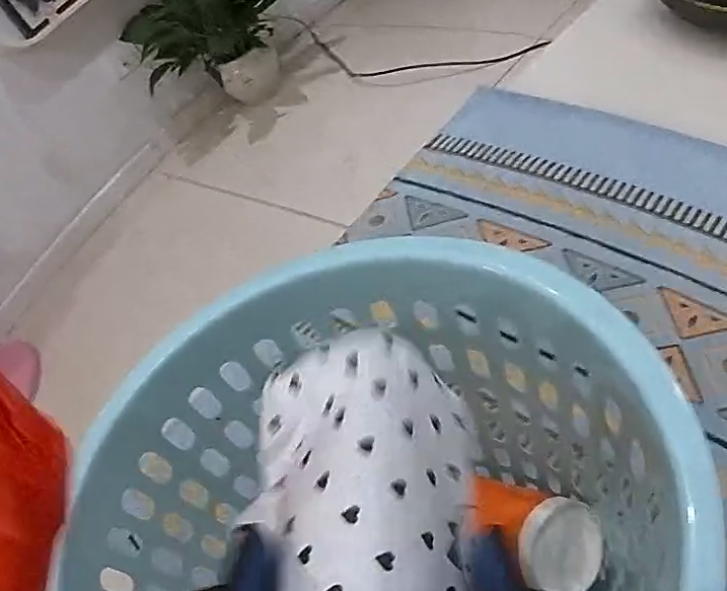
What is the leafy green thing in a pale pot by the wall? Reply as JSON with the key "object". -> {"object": "potted plant"}
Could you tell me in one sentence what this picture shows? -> A light blue plastic basket holding a white item with dark hearts and an orange container with a whitish lid stands on a tiled floor beside a patterned rug, with a potted plant near the wall.
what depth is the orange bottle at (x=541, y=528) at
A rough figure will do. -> About 0.3 metres.
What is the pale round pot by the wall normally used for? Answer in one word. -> Planting
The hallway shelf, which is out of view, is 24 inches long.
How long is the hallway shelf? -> The hallway shelf is 24 inches long.
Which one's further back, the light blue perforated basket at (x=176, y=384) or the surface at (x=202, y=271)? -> The surface at (x=202, y=271).
